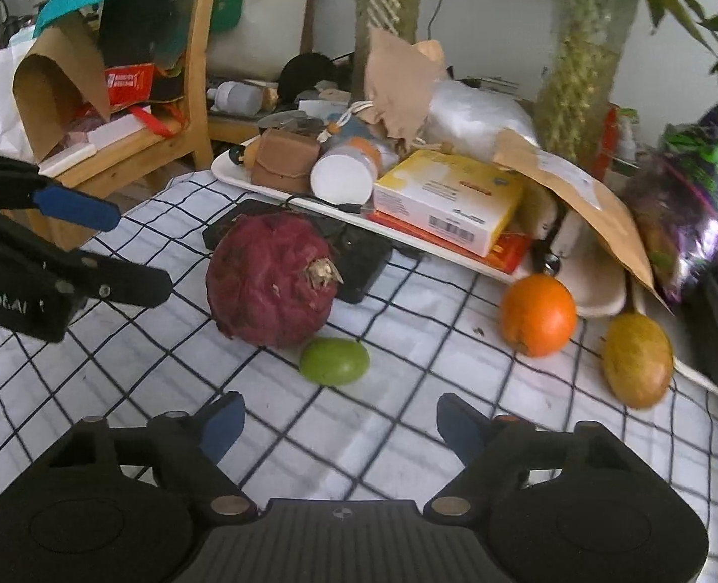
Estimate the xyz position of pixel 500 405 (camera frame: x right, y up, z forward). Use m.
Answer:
(0.084, -0.066, 0.204)

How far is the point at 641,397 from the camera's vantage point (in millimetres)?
181

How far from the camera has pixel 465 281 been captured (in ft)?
0.913

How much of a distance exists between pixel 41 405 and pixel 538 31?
102.7 cm

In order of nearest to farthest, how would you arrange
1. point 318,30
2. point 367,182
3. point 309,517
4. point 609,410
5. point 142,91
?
1. point 309,517
2. point 609,410
3. point 367,182
4. point 142,91
5. point 318,30

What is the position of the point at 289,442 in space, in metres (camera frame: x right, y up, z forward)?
(-0.036, -0.078, 0.183)

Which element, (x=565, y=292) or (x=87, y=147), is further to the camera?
(x=87, y=147)

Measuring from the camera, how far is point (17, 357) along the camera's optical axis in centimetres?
19.7

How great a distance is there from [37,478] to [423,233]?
0.987ft

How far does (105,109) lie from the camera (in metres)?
0.552

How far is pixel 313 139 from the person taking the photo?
12.88 inches

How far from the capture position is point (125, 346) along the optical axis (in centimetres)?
21.9

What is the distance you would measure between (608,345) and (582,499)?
0.204m

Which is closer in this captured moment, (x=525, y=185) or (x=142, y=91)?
(x=525, y=185)

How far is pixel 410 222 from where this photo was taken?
315 millimetres

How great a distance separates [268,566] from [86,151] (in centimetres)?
73.8

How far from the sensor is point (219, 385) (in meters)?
0.205

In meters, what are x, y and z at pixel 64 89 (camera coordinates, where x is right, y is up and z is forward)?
(-0.625, 0.450, 0.538)

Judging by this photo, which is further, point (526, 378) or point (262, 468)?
point (526, 378)

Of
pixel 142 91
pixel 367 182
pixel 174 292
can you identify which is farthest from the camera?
pixel 142 91

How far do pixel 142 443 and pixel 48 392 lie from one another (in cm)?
19.8

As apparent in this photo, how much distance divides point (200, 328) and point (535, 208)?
292mm

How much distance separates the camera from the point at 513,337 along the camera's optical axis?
0.220m
